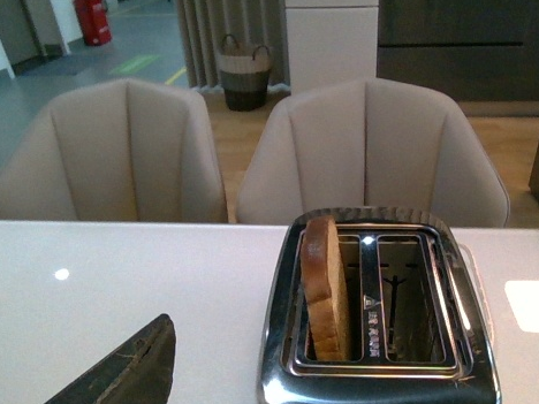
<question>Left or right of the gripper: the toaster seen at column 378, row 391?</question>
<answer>Right</answer>
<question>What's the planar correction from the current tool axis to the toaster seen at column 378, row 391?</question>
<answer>Right: 2.3 cm, down: 14.8 cm</answer>
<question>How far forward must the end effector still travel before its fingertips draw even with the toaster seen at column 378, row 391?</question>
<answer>Around 11.1 cm</answer>
